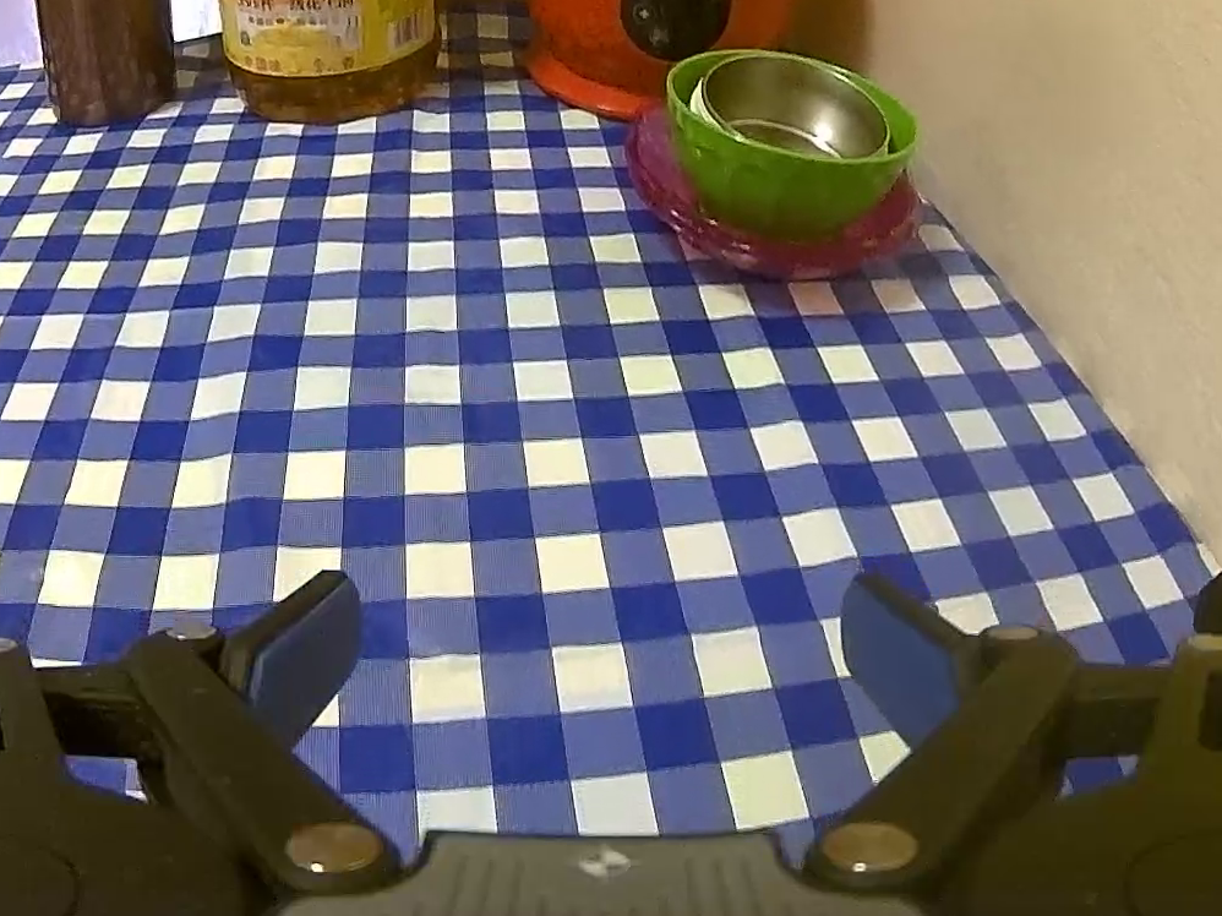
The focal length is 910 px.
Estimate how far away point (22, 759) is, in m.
0.06
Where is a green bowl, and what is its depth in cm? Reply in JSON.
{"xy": [758, 187], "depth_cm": 46.7}
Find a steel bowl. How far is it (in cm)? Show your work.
Position in the image: (779, 99)
Opposite edges: (703, 79), (888, 129)
Size in the image = sqrt((888 - 703)^2 + (129 - 79)^2) = 192 px
Real size: about 11.4 cm
Distance = focal length * real size / size in the image = 910 * 11.4 / 192 = 54.0 cm
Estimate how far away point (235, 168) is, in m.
0.58
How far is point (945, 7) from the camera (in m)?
0.58
